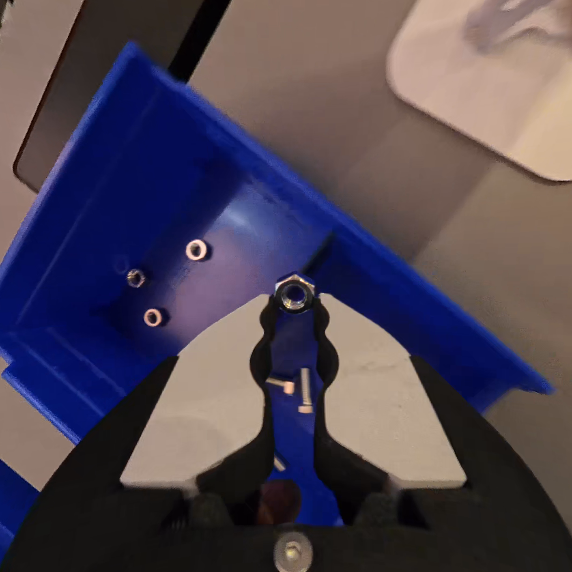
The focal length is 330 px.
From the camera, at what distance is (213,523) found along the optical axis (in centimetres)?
5.1

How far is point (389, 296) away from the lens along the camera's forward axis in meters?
0.25

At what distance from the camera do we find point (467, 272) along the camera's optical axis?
0.25 metres

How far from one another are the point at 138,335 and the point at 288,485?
9.47 inches

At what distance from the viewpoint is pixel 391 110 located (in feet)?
0.86

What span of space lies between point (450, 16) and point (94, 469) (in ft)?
1.07

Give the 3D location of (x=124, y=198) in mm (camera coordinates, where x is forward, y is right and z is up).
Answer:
(249, -115, 60)

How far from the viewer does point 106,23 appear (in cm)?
31.0

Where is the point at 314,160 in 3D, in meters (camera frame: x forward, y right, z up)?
(0.274, 0.024, 0.097)

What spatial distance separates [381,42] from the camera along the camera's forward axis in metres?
0.26

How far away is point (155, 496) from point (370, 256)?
0.504ft

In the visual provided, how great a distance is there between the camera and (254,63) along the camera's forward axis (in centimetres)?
28.3

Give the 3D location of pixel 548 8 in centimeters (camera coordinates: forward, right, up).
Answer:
(22.9, 17.0, 17.6)

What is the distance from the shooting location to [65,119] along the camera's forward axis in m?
0.32

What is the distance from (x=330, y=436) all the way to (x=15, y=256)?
23.5cm

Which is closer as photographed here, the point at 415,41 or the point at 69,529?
the point at 69,529

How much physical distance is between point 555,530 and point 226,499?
6.1 cm

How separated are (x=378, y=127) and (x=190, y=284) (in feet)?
0.65

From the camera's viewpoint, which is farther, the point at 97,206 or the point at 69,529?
the point at 97,206

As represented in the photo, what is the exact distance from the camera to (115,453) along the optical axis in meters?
0.07
